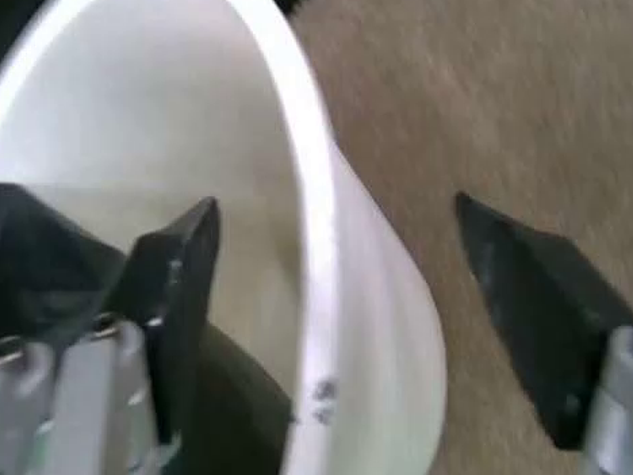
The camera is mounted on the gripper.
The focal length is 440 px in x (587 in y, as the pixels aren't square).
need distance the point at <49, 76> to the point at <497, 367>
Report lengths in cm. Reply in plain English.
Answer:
Roughly 31.2 centimeters.
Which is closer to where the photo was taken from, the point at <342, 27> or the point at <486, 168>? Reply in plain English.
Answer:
Should be the point at <486, 168>.
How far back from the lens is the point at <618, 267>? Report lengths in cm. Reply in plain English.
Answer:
I'd estimate 29.5 centimeters.
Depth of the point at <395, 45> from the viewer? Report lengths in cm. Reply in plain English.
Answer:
The point at <395, 45> sits about 39.3 centimeters away.
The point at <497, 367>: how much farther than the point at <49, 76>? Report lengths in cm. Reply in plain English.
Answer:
The point at <497, 367> sits 11.8 centimeters further back.
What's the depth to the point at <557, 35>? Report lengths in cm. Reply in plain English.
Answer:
That's 33.0 centimeters.
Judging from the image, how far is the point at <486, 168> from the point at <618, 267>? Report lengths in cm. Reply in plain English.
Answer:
Roughly 9.8 centimeters in a straight line.
